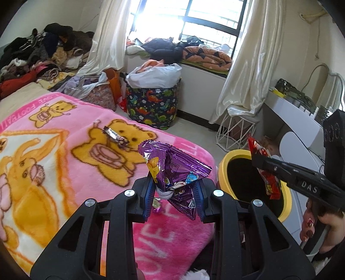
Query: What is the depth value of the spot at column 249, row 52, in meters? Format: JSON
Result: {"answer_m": 0.890}
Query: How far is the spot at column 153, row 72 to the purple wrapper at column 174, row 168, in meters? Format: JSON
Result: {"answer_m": 1.063}
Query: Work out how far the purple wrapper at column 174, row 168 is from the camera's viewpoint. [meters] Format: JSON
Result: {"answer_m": 0.099}
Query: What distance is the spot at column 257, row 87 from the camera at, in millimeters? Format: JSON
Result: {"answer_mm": 957}
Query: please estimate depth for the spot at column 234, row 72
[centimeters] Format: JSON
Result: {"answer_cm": 105.0}
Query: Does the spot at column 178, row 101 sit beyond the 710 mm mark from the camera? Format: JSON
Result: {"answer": true}
